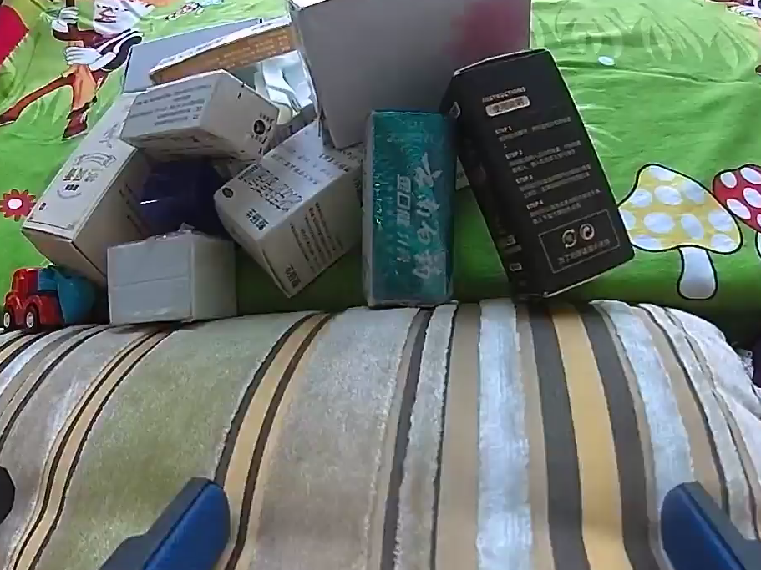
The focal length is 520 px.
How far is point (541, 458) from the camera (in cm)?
10.7
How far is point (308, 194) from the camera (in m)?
0.181
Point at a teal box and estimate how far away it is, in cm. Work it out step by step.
Position in the image: (407, 206)
Opposite edges: (362, 207), (452, 209)
Span in pixels = sqrt((452 - 362)**2 + (209 - 207)**2) = 90 px
True span ~ 3.1 cm
Distance = focal length * true span / span in pixels = 520 * 3.1 / 90 = 17.9 cm
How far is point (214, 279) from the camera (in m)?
0.189
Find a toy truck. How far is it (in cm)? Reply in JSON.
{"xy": [32, 299], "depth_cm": 19.1}
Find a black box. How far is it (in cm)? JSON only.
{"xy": [534, 173], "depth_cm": 16.3}
